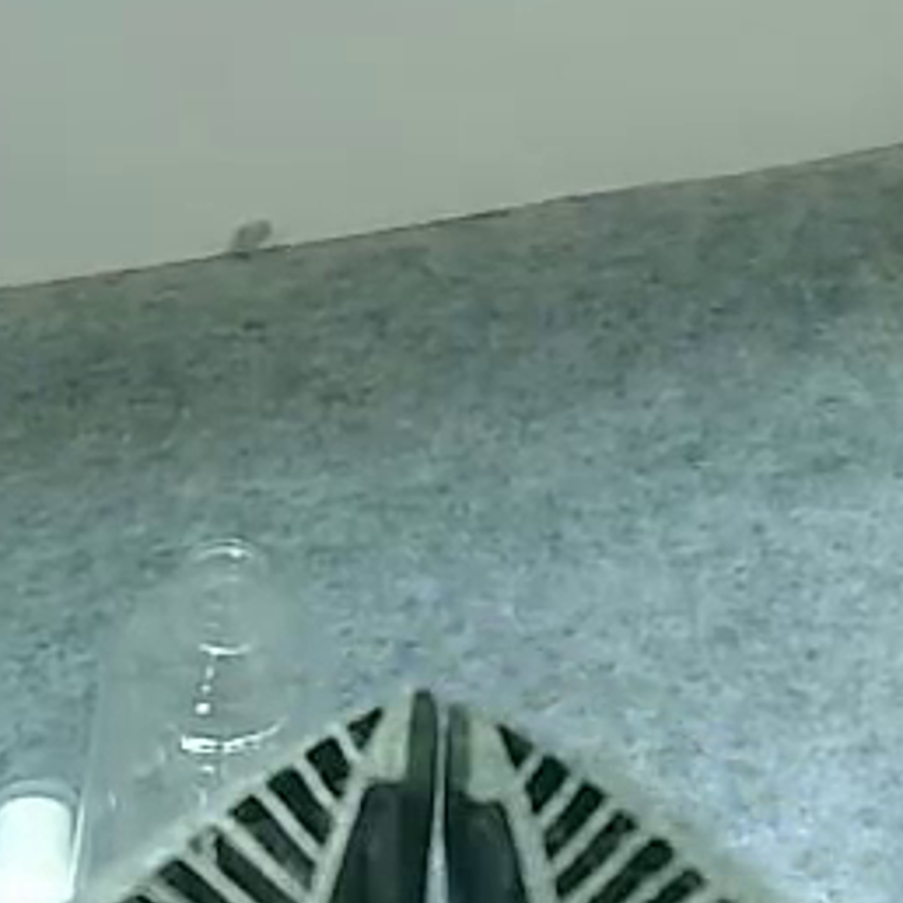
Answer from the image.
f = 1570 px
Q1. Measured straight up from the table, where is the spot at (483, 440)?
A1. 0.0 cm

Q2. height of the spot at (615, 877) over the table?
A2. 12.7 cm

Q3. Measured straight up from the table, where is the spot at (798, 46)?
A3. 3.9 cm

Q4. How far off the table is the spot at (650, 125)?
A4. 2.1 cm

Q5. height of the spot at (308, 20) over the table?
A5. 6.6 cm

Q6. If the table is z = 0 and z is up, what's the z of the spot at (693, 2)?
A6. 5.7 cm

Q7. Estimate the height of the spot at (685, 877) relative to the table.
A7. 12.8 cm

